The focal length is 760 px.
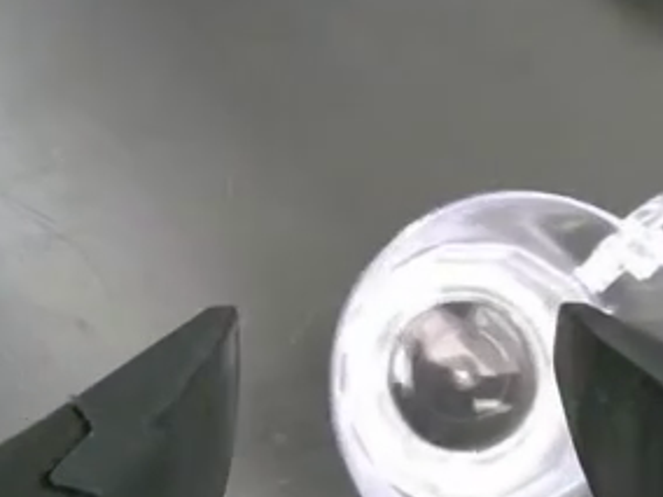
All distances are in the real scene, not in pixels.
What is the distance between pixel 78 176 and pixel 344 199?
0.279 ft

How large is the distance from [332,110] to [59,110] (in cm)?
8.9

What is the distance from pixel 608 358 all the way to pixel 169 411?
51mm

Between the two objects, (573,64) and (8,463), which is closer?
(8,463)

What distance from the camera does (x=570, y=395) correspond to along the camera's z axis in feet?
0.332

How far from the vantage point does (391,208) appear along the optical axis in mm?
240

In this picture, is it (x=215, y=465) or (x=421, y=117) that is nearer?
(x=215, y=465)

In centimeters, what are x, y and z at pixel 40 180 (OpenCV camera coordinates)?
(-9.3, -2.2, 23.9)

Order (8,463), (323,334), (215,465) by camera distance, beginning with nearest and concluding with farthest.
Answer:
1. (8,463)
2. (215,465)
3. (323,334)

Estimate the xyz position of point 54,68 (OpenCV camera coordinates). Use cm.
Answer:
(-9.1, -5.9, 24.5)

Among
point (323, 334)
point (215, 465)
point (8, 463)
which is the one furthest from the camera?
point (323, 334)

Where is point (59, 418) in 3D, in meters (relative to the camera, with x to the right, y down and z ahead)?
(-0.026, 0.016, 0.072)

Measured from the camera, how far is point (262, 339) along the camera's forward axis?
0.766 ft

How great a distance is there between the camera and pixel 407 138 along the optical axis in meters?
0.243

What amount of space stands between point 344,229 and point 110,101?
8.7cm

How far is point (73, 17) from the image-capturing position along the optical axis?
24.7 centimetres

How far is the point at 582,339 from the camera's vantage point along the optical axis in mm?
96

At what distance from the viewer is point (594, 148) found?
0.243m

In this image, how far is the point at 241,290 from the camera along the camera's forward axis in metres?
0.235

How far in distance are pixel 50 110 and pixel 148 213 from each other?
0.048 meters

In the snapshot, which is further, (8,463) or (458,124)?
(458,124)

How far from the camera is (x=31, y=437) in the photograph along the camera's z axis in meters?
0.068
